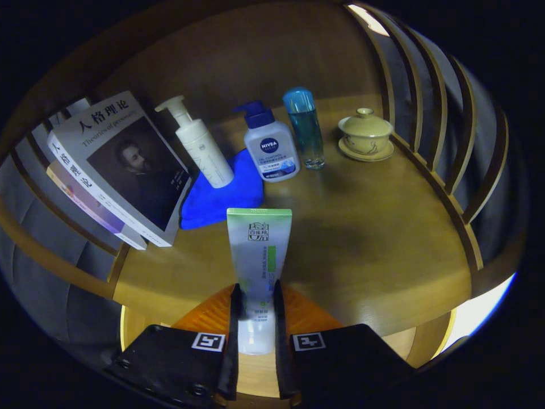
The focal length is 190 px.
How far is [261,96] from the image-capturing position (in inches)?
10.35

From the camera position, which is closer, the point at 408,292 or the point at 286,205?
the point at 408,292

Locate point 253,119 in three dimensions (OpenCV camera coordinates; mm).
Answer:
(-21, -118, 201)

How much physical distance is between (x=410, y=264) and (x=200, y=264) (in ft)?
0.804

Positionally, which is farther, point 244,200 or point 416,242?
point 244,200

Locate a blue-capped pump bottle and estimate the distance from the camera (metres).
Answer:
(269,148), 0.228 metres

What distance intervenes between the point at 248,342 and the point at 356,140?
0.292m

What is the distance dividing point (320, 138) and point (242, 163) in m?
0.144

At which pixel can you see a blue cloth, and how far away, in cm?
(221,196), 26.0 cm

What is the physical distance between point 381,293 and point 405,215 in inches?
4.23

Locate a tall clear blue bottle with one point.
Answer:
(306, 127)

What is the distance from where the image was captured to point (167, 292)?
0.194m

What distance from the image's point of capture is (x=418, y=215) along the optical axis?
17.1 cm

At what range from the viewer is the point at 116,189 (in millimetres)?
168

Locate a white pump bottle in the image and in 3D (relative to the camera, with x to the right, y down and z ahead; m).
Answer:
(199, 145), at (-0.100, -0.095, 0.233)

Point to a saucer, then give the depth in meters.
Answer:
(367, 158), 0.240 meters

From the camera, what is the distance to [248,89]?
25.0 centimetres

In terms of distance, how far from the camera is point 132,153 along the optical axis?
0.653ft

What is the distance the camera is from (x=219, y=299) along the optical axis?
0.108m

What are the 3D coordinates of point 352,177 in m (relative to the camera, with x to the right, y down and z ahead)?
(0.113, -0.044, 0.244)

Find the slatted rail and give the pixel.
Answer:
(437,142)

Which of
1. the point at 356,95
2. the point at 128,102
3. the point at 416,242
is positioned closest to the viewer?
the point at 416,242

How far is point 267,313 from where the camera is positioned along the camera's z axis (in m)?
0.116
